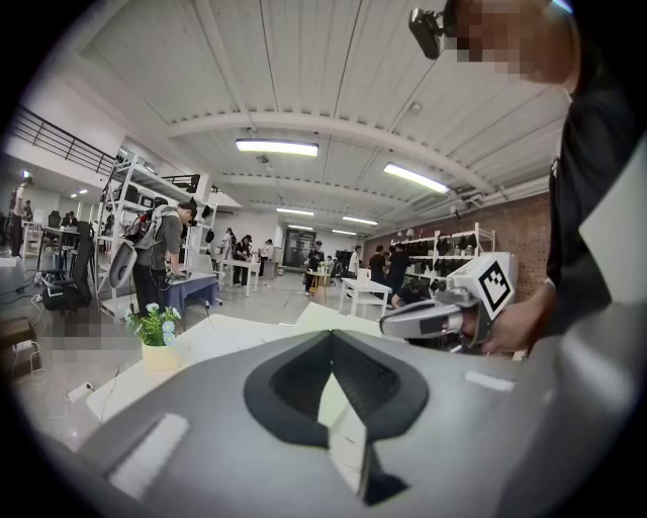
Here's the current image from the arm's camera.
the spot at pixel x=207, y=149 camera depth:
2.12 m.
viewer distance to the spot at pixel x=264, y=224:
5.08 m.
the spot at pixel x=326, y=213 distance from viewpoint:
4.82 m.
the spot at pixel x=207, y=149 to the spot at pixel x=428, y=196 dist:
4.76 m.
